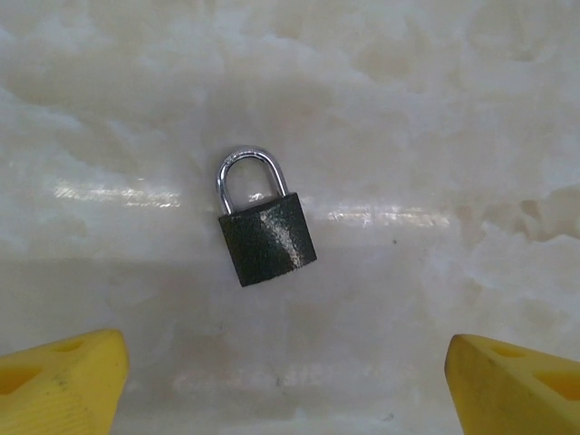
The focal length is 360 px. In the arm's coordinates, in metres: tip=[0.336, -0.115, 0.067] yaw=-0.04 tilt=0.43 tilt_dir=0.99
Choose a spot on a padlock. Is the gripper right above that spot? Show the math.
Padlock: pixel (267, 237)
Spot straight below the gripper: (255, 292)
Gap right in the image: about 0.003 m
Gap up in the image: about 0.024 m
Image right, in the arm's axes = (cos(yaw), sin(yaw)) = (cos(-0.04), sin(-0.04)) = (0.999, -0.040)
Image up, in the arm's axes = (-sin(yaw), cos(yaw)) = (0.040, 0.999)
Move = gap right * image right + gap up * image up = 0.003 * (0.999, -0.040) + 0.024 * (0.040, 0.999) = (0.004, 0.024) m
New position = tip + move = (0.336, -0.115) + (0.004, 0.024) = (0.340, -0.091) m
Distance to move = sqrt(0.004^2 + 0.024^2) = 0.024 m
Lined up (within 0.02 m)? 0.024 >= 0.02, so no
